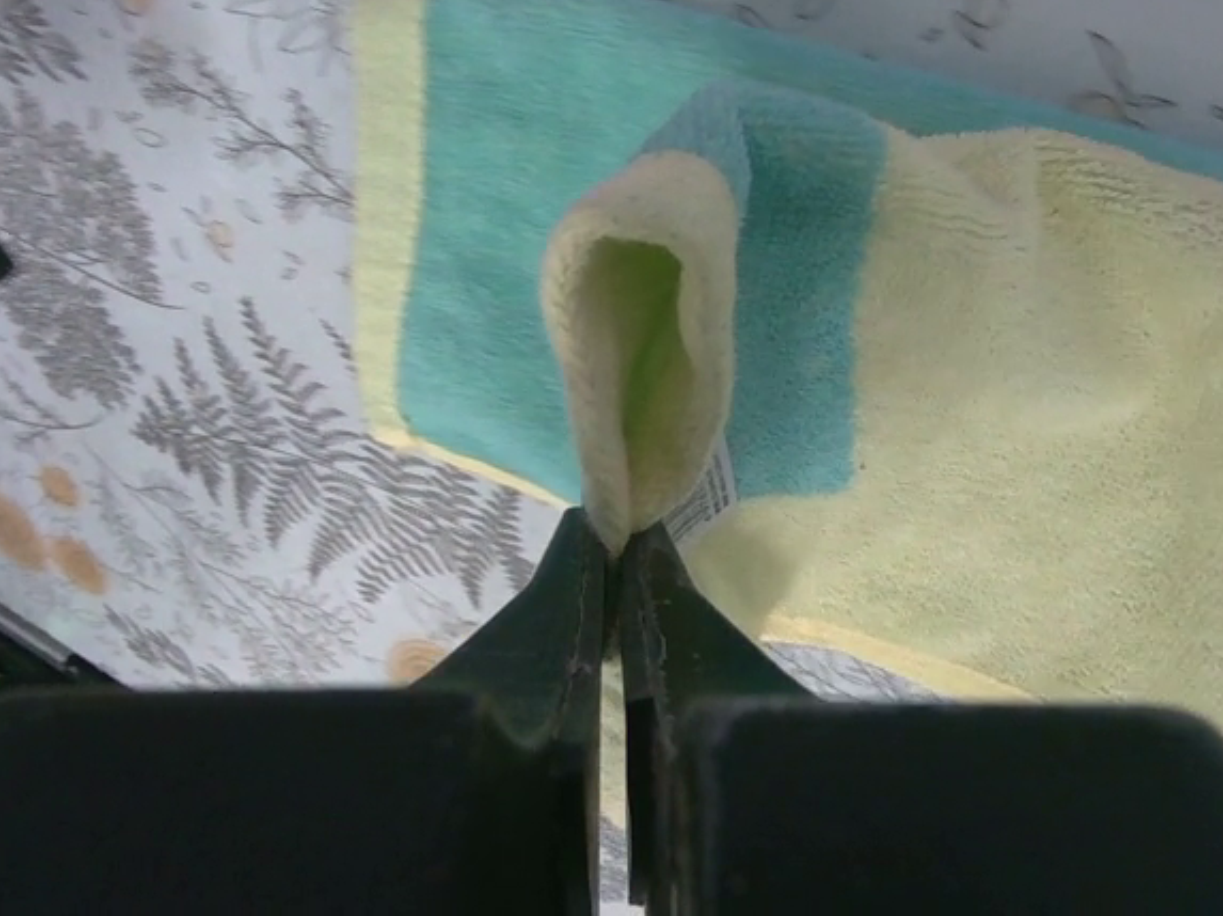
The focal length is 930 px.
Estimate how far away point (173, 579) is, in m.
0.351
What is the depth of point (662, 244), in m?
0.110
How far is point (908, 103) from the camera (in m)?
0.161
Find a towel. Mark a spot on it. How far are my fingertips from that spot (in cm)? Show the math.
Where the fingertips would meet: pixel (617, 523), depth ≈ 14.9 cm
Towel: pixel (1089, 393), depth ≈ 16.2 cm
Forward = object depth − fingertip depth = 16.2 − 14.9 = 1.3 cm
Right of the fingertips ≈ 8.3 cm
Down from the fingertips ≈ -2.1 cm
Distance = √(forward² + right² + down²) = √(1.3² + 8.3² + (-2.1)²) = 8.7 cm
